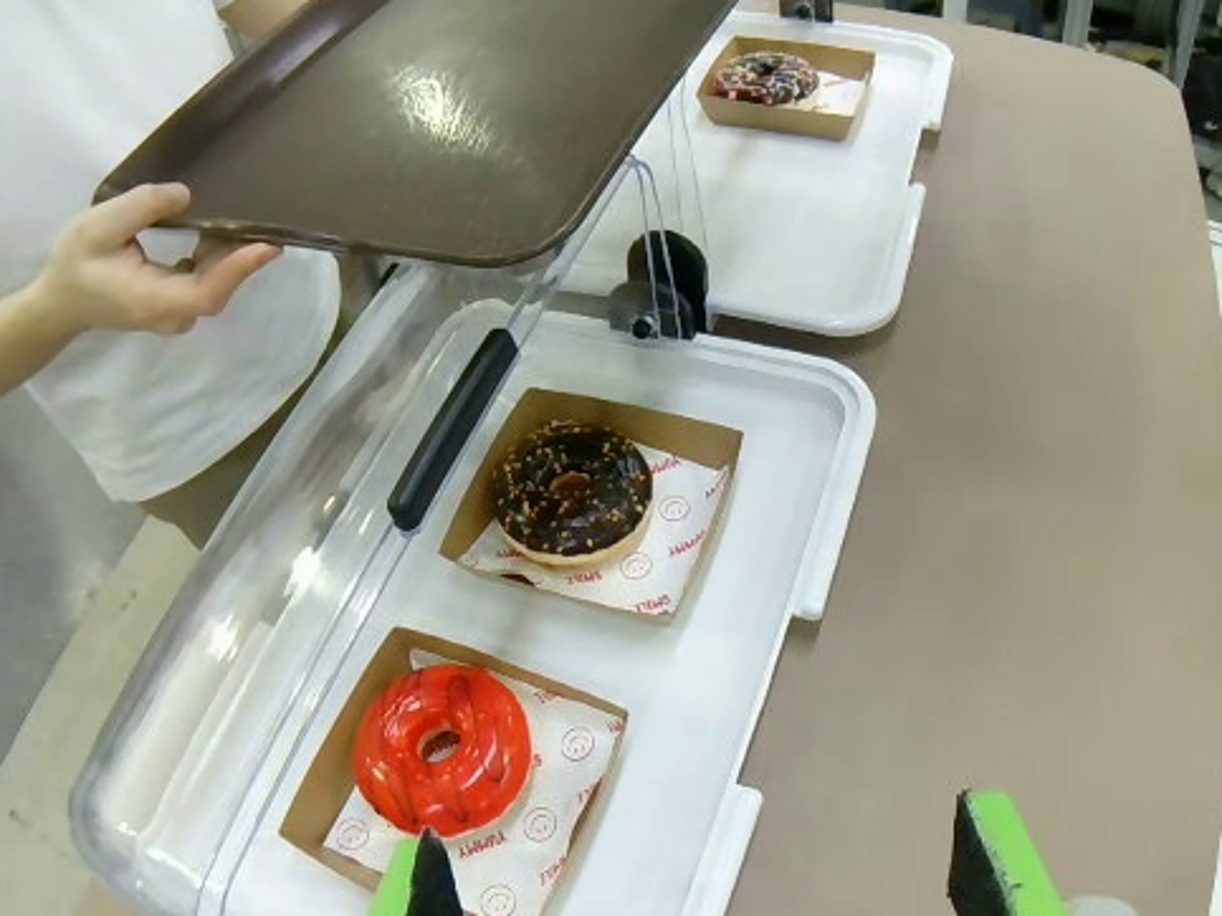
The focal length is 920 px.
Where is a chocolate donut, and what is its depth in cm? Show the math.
Pixel: (575, 484)
Edges: (492, 493), (651, 493)
Apparent size = 651 - 492 = 159 px
Physical size ≈ 9.2 cm
Depth = focal length · physical size / apparent size = 920 · 9.2 / 159 = 53.2 cm
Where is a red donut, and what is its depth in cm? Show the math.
Pixel: (456, 793)
Edges: (352, 751), (530, 751)
Apparent size = 530 - 352 = 178 px
Physical size ≈ 9.1 cm
Depth = focal length · physical size / apparent size = 920 · 9.1 / 178 = 47.0 cm
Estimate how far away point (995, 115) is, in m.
0.735
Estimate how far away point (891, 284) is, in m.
0.590
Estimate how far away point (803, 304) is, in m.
0.613
